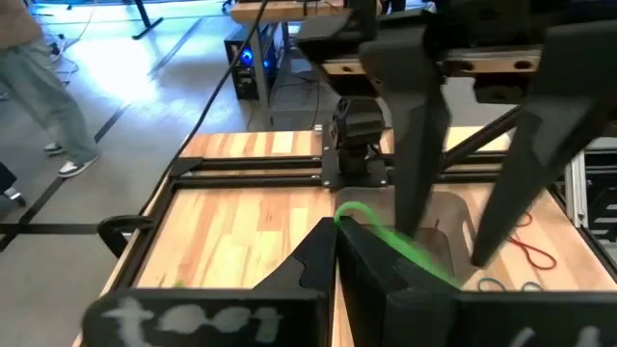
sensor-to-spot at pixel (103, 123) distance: 2533 millimeters
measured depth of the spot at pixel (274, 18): 1672 millimeters
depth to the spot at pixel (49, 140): 2368 millimeters
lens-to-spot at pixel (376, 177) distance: 597 millimeters
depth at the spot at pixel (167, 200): 611 millimeters
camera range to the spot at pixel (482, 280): 465 millimeters
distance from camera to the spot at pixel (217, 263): 513 millimeters
